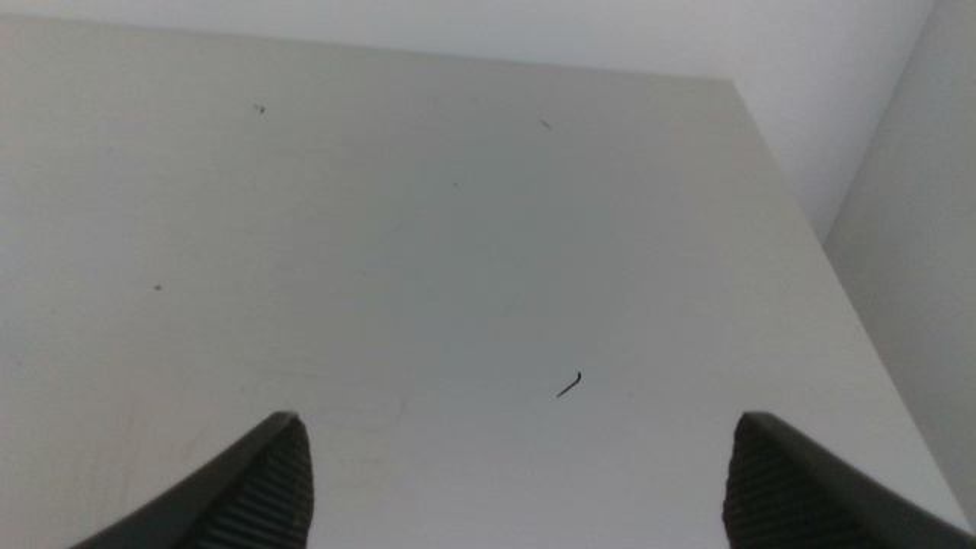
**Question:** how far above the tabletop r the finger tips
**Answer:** 149 mm

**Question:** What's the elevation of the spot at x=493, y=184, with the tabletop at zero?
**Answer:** 0 mm

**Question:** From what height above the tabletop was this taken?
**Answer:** 249 mm

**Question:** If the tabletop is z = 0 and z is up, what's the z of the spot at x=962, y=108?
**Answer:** 34 mm

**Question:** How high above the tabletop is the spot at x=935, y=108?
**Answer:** 18 mm

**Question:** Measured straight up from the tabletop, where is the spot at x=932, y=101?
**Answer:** 20 mm

